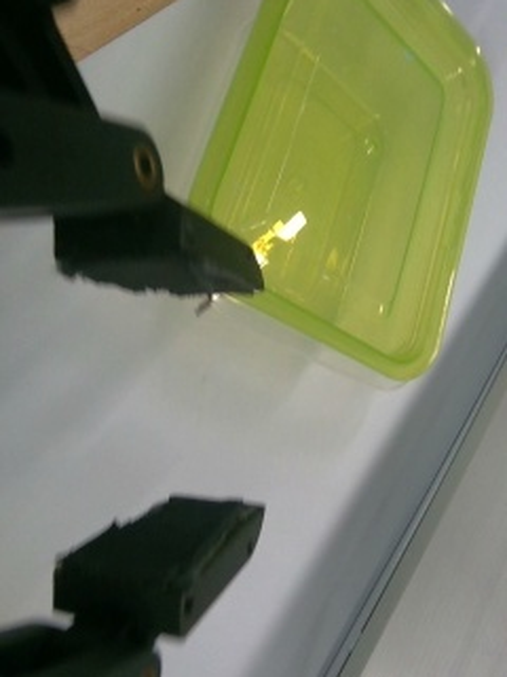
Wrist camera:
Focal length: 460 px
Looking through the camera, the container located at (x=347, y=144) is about 226 mm away.
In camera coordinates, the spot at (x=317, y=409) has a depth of 209 mm.
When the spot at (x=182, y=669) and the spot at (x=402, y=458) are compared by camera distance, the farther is the spot at (x=402, y=458).
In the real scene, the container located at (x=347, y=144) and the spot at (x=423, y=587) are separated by 218 mm, point to point.
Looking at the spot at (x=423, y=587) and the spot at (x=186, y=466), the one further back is the spot at (x=423, y=587).
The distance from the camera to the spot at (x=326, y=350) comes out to 213 mm.
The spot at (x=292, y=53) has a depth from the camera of 212 mm.
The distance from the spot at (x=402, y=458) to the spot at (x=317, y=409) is 63 mm.
